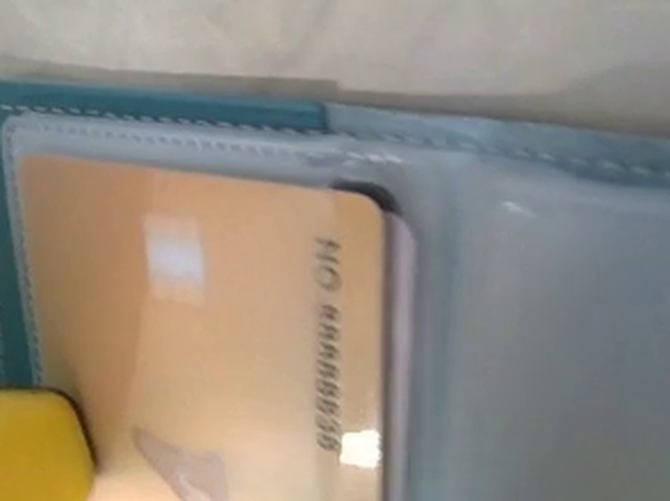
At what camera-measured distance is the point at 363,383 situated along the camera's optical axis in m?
0.100

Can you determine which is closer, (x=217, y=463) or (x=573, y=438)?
(x=573, y=438)

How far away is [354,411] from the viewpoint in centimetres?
10.1

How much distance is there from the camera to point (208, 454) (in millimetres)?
115

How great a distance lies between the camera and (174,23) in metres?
0.109

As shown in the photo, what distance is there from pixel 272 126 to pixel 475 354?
0.111ft

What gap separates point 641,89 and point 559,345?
0.087 ft

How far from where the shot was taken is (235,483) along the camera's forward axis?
11.4cm

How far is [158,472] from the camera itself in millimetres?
121

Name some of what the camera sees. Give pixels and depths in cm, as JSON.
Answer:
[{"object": "tan card", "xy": [215, 431], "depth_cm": 11.4}]

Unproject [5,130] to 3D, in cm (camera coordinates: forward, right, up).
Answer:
(12.2, -4.4, 1.6)

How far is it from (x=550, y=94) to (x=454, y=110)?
10mm

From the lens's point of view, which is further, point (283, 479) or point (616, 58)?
point (283, 479)

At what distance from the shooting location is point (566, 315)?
90mm

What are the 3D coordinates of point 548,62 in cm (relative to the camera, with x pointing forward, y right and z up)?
(8.5, 2.0, 1.7)

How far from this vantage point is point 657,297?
0.085m

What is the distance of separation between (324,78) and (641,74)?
1.33 inches
